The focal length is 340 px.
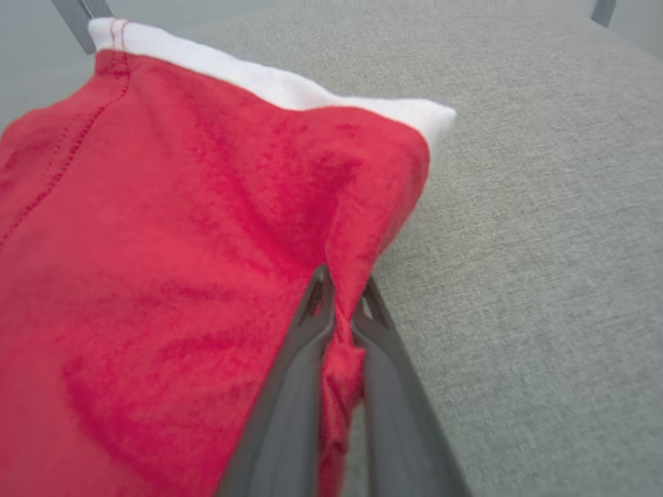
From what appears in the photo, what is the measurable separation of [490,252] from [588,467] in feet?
0.241

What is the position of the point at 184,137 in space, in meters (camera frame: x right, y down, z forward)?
(-0.049, -0.037, 0.113)

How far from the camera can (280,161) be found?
0.105 metres

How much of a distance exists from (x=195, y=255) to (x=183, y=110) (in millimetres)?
51

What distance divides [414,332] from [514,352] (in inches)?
1.29

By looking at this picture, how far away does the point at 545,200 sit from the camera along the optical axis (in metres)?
0.146

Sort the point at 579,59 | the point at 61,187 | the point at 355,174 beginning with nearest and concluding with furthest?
1. the point at 355,174
2. the point at 61,187
3. the point at 579,59

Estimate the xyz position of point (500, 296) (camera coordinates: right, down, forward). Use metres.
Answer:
(0.061, 0.017, 0.124)

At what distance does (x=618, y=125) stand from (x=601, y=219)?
7.0 centimetres

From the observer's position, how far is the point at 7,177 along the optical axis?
119mm

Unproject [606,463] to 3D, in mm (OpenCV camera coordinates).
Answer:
(79, 62, 95)

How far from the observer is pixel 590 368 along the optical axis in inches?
4.27

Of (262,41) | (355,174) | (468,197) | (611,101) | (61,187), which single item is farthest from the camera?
(262,41)

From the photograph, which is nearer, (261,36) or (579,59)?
(579,59)

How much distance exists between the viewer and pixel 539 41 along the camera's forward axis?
0.739ft

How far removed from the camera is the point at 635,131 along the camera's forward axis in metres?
0.166

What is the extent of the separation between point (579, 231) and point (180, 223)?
0.492 feet

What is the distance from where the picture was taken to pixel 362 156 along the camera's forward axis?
0.089m

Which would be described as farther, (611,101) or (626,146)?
(611,101)

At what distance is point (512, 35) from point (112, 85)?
0.249 metres

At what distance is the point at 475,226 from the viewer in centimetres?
14.2

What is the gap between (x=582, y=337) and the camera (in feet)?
0.373

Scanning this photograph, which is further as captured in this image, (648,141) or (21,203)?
(648,141)
